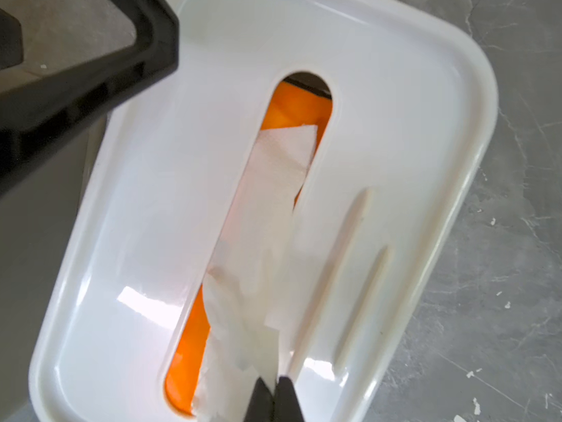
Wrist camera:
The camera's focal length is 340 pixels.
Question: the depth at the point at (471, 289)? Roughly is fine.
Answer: 9 inches.

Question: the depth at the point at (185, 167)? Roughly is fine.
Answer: 5 inches.

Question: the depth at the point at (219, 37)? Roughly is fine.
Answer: 5 inches.

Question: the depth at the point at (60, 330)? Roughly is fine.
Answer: 5 inches.

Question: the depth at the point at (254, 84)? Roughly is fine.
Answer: 5 inches.

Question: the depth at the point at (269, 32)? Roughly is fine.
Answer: 5 inches.

